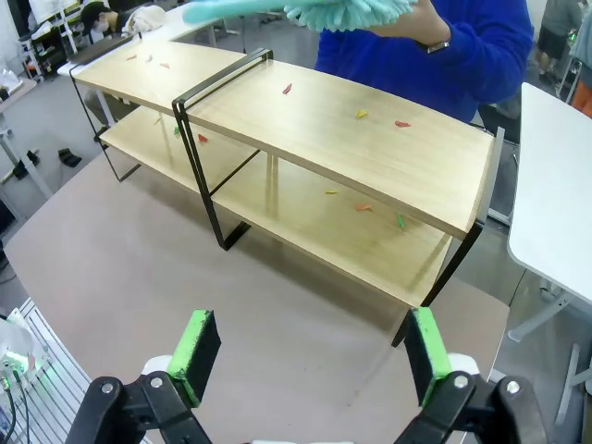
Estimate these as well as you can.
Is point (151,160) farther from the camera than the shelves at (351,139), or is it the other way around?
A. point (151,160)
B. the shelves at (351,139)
A
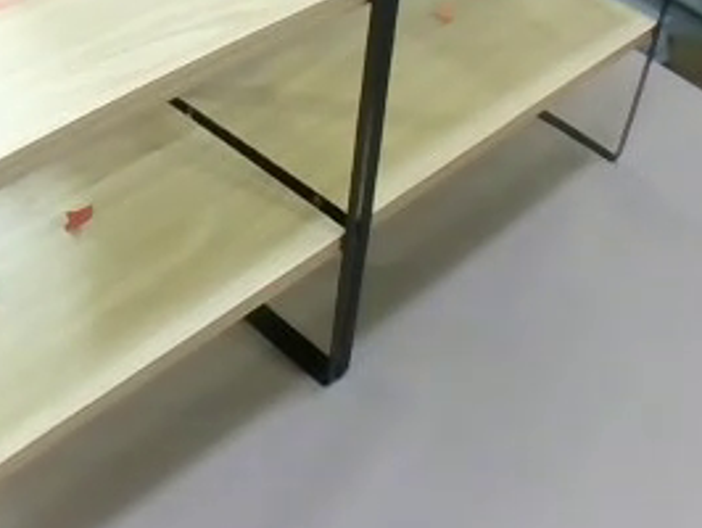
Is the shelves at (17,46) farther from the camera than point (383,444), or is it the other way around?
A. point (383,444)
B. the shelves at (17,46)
A
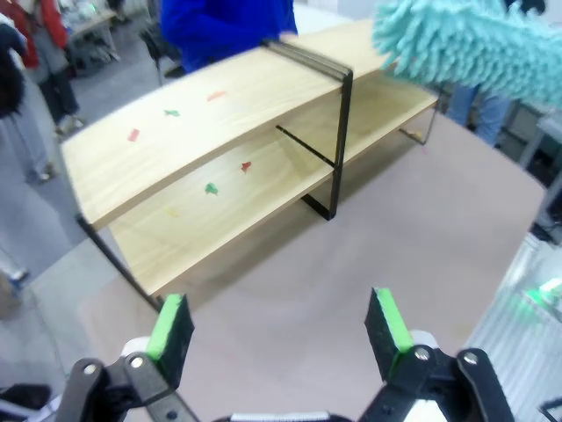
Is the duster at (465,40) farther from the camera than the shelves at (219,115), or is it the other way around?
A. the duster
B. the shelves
B
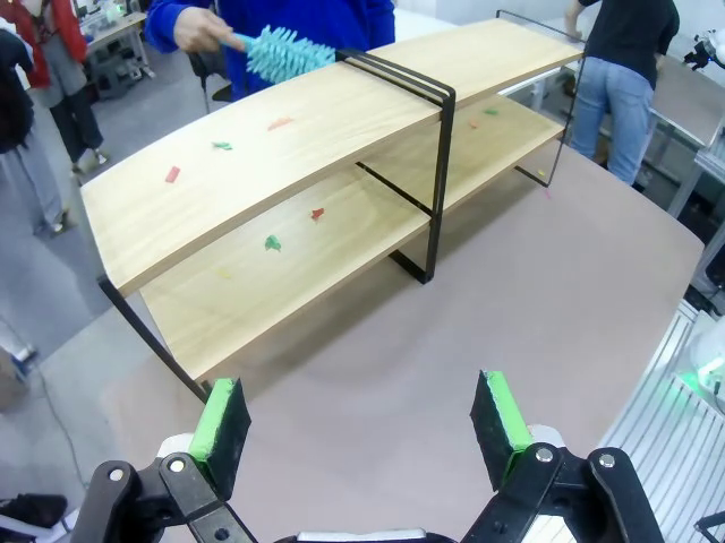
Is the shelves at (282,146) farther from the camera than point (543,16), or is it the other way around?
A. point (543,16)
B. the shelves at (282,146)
A
